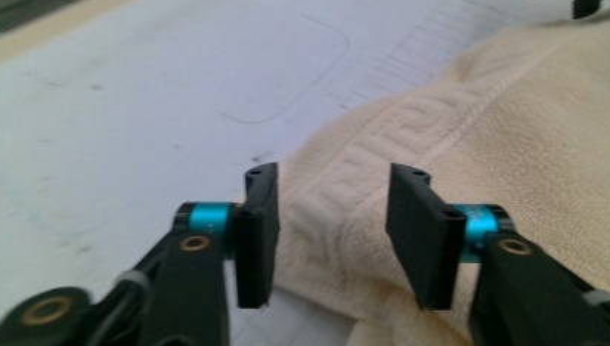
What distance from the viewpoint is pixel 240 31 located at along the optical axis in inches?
11.96

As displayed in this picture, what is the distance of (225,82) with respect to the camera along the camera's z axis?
26.3cm

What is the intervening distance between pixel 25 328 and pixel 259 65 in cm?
25.4

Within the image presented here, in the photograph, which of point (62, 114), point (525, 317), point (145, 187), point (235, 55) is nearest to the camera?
point (525, 317)

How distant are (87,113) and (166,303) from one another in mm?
246

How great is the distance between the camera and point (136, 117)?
0.24m

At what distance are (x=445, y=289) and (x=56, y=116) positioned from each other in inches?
11.22

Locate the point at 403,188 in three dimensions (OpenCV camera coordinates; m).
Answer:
(0.029, 0.005, 0.095)

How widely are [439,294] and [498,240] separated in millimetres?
19

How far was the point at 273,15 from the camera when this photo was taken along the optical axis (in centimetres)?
32.1

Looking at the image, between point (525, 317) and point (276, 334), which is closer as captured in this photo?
point (525, 317)

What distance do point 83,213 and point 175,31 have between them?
7.57 inches

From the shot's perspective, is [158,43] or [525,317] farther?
[158,43]

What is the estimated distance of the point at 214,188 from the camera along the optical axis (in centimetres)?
20.6

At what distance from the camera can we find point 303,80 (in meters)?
0.27

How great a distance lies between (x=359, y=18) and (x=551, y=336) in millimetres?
325

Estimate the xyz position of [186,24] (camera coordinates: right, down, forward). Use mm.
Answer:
(-115, -144, 310)

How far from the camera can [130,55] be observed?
11.11 inches

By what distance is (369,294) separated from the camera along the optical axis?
0.15 meters

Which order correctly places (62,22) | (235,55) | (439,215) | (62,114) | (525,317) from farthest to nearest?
(62,22)
(235,55)
(62,114)
(439,215)
(525,317)

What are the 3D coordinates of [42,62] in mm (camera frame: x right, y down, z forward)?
(-229, -96, 276)

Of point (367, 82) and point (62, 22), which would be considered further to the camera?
point (62, 22)

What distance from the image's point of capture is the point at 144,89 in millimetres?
258
